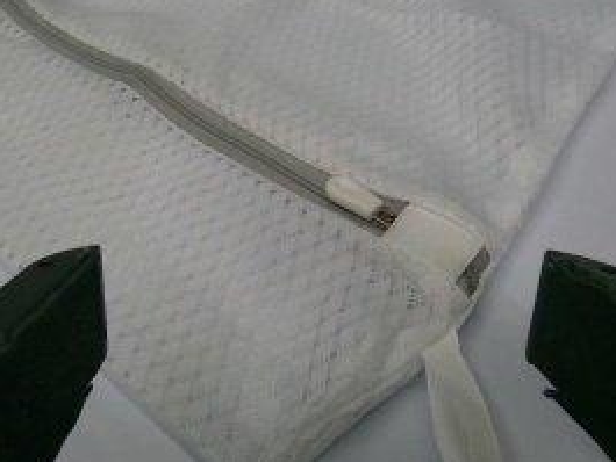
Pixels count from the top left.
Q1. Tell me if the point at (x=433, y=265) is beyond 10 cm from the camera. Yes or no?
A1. yes

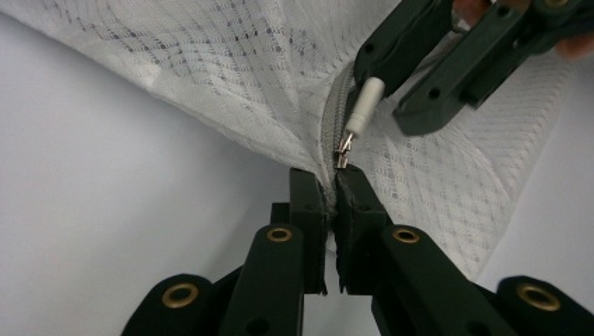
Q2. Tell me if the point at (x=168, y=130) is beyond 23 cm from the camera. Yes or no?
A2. no

